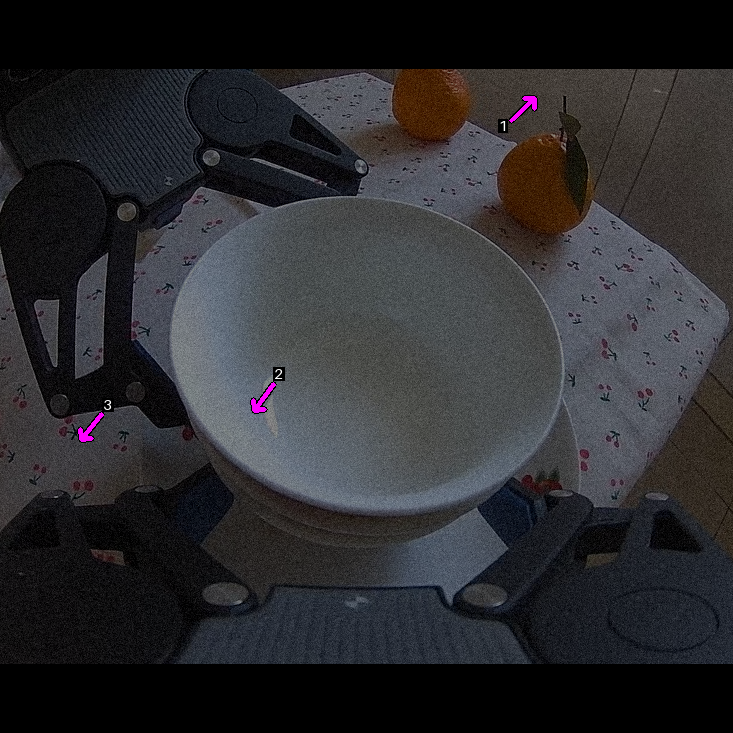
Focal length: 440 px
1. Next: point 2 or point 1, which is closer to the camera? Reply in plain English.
Point 2 is the nearer one.
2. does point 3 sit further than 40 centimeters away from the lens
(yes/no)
No
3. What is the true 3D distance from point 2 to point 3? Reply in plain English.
Approximately 14.5 centimeters.
